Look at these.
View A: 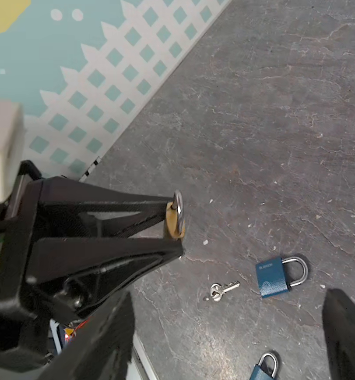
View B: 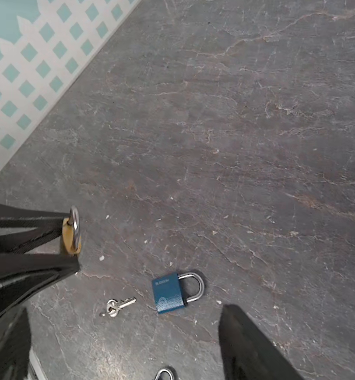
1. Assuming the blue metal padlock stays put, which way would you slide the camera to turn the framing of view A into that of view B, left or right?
right
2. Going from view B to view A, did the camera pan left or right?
left
